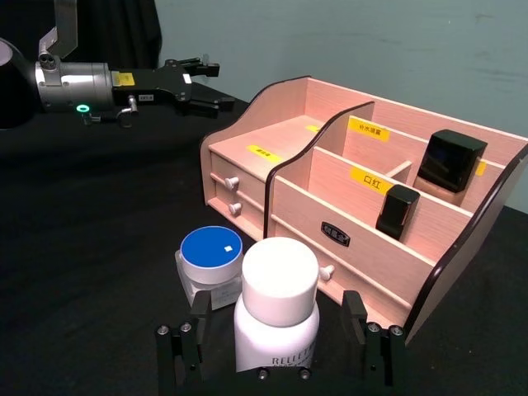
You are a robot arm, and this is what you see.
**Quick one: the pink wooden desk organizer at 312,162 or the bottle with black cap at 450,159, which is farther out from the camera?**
the pink wooden desk organizer

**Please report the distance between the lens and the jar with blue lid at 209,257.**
27.2 centimetres

